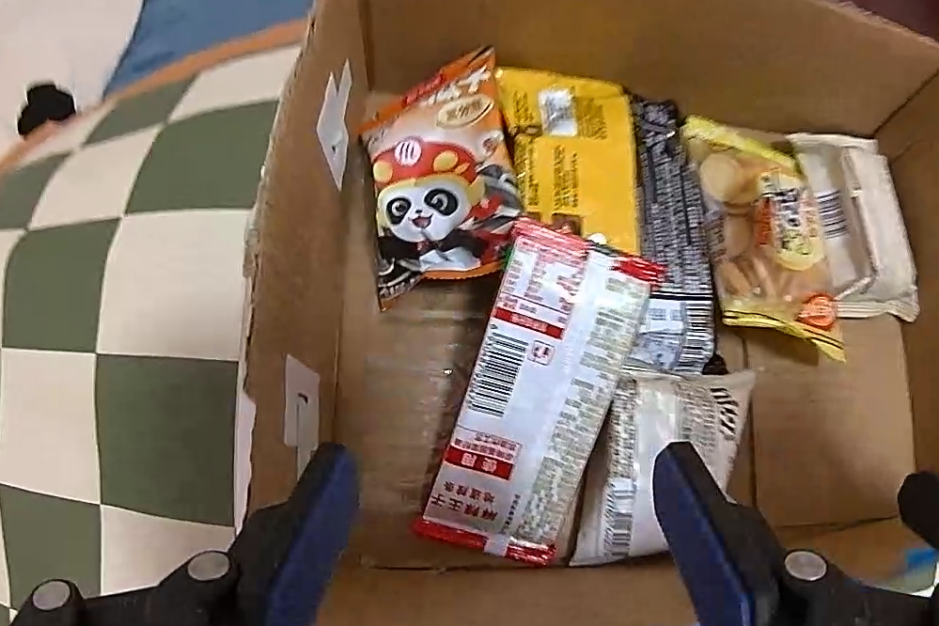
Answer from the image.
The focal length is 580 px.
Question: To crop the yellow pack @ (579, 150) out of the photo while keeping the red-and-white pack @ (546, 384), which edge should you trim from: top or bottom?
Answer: top

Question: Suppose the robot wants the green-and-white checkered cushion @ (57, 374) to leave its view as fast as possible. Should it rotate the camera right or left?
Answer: right

